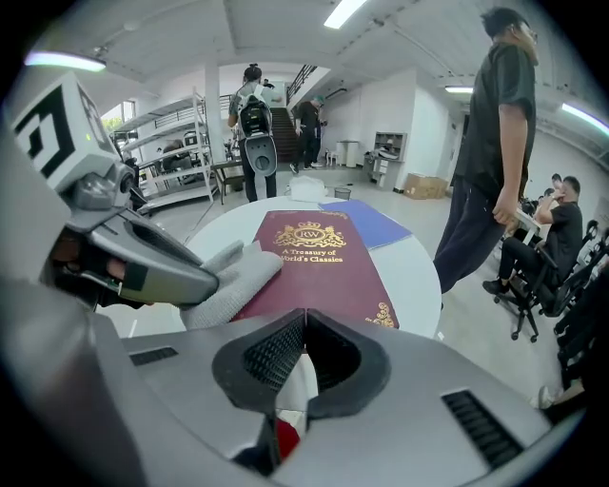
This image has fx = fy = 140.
camera to the spot at pixel (348, 218) distance pls Approx. 0.25 m
Roughly how far is the spot at pixel (374, 181) from the spot at pixel (355, 160) in the actual scene? Approx. 0.86 m
Let me know the depth of the spot at pixel (358, 110). Approx. 2.98 m
In this picture, how far from the camera is the spot at pixel (223, 158)? Approx. 2.36 m
The spot at pixel (355, 160) vs the spot at pixel (410, 268): is the first one farther from the camera? Return a boolean. True
i need the depth for the spot at pixel (411, 153) Approx. 2.28 m
Find the depth of the spot at pixel (374, 181). Approx. 3.20 m
Can you estimate how far the spot at pixel (410, 268) is from the spot at pixel (358, 110)? Approx. 4.61 m
